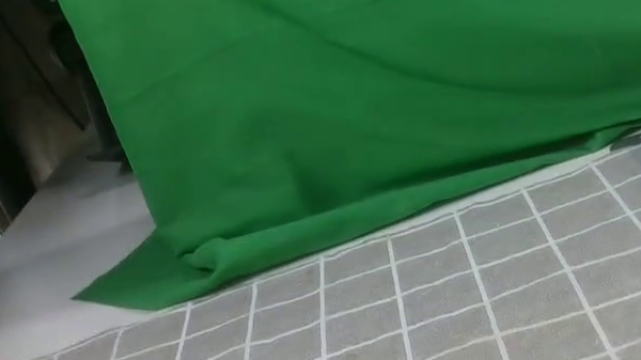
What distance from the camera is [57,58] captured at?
1.476m

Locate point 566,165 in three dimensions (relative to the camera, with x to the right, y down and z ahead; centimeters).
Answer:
(16.6, -1.0, 64.3)

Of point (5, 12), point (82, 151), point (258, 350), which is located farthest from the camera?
point (5, 12)

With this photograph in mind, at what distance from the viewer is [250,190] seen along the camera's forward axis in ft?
2.284

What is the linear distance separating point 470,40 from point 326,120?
0.377 ft

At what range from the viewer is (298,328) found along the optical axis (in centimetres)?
58.5

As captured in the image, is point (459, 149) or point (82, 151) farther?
point (82, 151)

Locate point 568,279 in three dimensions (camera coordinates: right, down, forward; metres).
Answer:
(0.134, 0.054, 0.520)

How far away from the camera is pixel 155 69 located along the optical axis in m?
0.680

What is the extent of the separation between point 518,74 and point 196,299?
26.9 centimetres

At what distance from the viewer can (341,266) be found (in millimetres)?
636

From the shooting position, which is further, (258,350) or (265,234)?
(265,234)

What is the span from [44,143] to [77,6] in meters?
0.896

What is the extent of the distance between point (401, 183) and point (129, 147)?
0.649 feet

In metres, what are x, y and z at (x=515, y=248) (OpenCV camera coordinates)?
(0.115, 0.041, 0.570)

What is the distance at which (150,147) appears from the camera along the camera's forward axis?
2.302 feet

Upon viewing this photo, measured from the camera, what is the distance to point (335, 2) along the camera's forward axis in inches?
25.25

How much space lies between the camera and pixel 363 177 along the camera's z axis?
685mm

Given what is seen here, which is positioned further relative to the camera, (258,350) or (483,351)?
(258,350)

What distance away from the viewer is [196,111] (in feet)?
2.246

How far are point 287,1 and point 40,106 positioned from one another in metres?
0.957

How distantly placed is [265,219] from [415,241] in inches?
4.76

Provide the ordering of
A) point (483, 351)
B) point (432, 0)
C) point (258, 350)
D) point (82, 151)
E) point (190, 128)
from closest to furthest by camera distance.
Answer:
1. point (483, 351)
2. point (258, 350)
3. point (432, 0)
4. point (190, 128)
5. point (82, 151)
